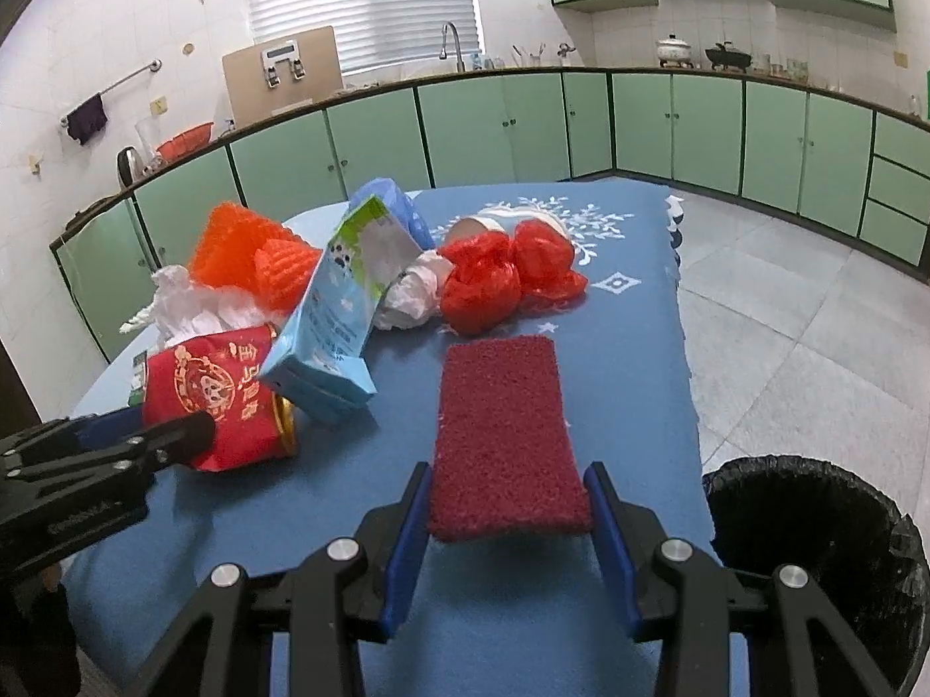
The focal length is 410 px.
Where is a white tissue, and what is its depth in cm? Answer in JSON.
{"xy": [411, 300], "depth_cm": 22.3}
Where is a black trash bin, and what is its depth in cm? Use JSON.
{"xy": [809, 513], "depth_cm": 35.0}
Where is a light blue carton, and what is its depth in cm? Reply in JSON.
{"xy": [315, 367], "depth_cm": 15.7}
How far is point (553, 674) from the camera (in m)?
0.097
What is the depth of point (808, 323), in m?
1.009
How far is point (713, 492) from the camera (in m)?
0.360
